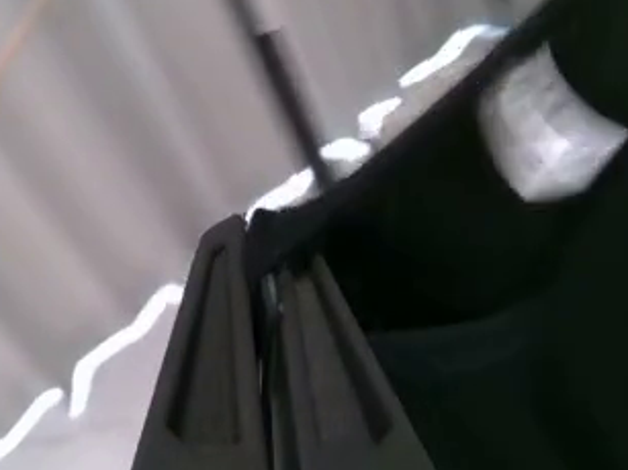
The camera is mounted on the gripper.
(1) Work out which of the surface at [444, 48] and the surface at [1, 197] is closer to the camera. Reply in plain English.
Solution: The surface at [1, 197] is closest.
(2) what's the real distance the surface at [54, 464] to the surface at [365, 99]
Reply in plain English.
Solution: The distance is about 122 centimeters.
(3) The surface at [43, 283] and the surface at [365, 99]: which is further from the camera? Reply in plain English.
Solution: The surface at [365, 99] is the farther one.
(4) Please compare the surface at [43, 203] and the surface at [328, 45] and say which is nearer to the camera. Reply in plain English.
Solution: The surface at [43, 203] is in front.
(5) Distance of the surface at [54, 464] from the lens? Reply in plain English.
Solution: Somewhere near 134 centimeters.
(6) The surface at [43, 203] to the surface at [1, 197], how far? Reply in plain English.
Solution: Approximately 9 centimeters.
(7) Estimate how far the surface at [328, 45] lies from the surface at [43, 283] in the physical scene. Reply in plain English.
Solution: That's roughly 91 centimeters.
